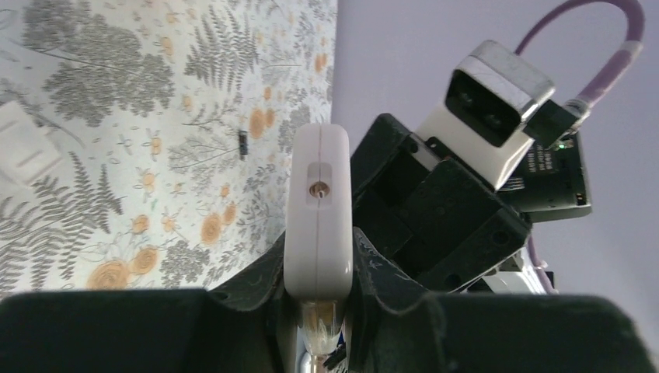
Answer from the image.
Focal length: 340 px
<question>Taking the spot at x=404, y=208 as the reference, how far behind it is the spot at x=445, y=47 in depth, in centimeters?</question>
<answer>54.4cm.</answer>
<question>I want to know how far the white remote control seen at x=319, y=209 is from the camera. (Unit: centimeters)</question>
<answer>8.8cm.</answer>
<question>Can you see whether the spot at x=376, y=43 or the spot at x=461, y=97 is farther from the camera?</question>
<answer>The spot at x=376, y=43.</answer>
